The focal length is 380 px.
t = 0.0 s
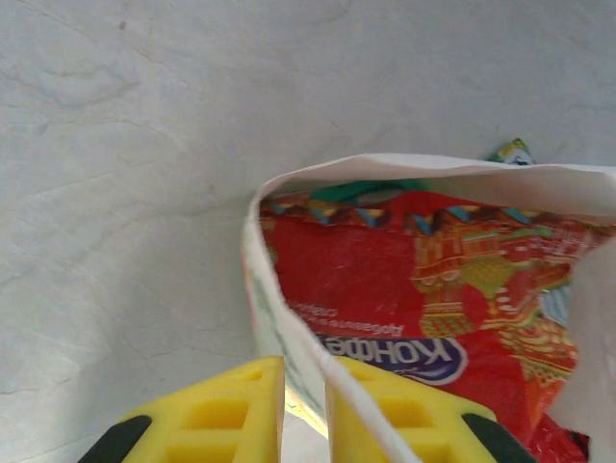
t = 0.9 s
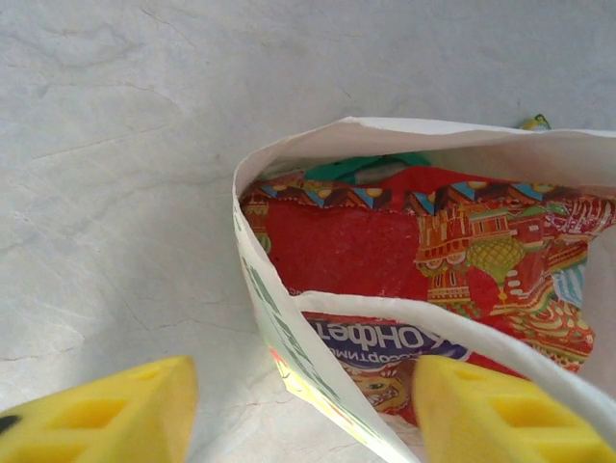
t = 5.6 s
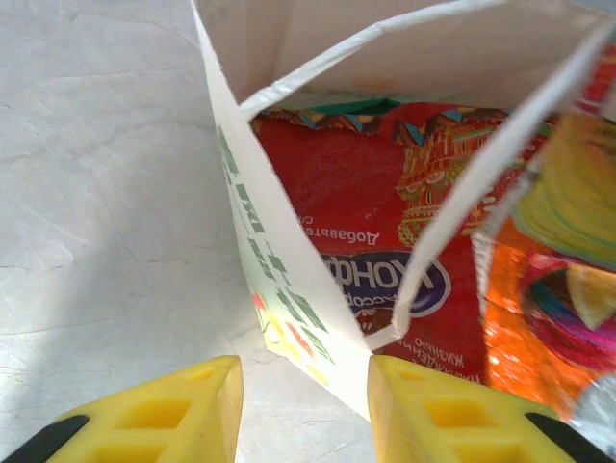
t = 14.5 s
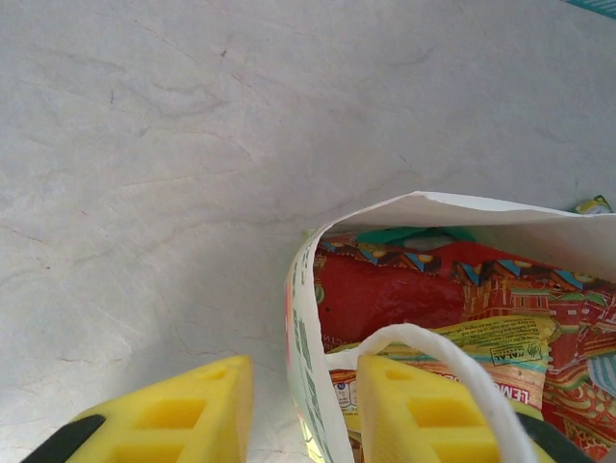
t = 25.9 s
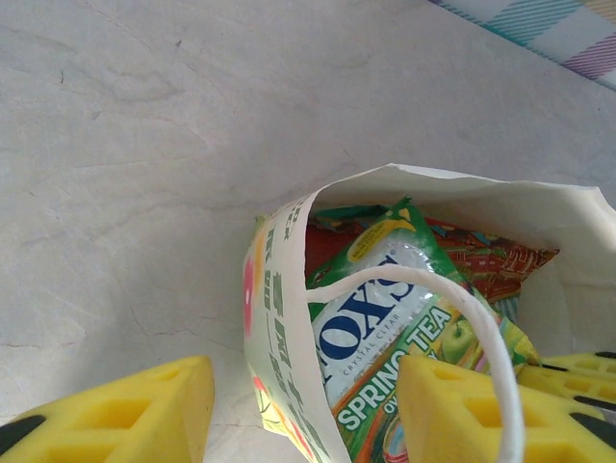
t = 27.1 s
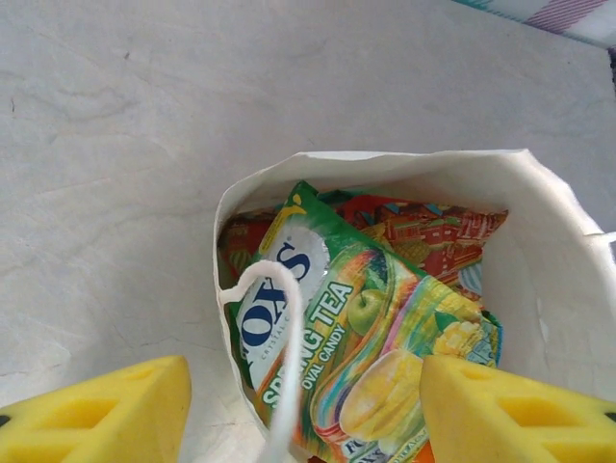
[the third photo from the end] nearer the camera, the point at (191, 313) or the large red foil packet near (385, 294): large red foil packet near (385, 294)
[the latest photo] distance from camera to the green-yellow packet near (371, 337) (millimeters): 182
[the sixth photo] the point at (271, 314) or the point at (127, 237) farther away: point at (127, 237)
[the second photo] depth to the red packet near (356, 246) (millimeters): 202
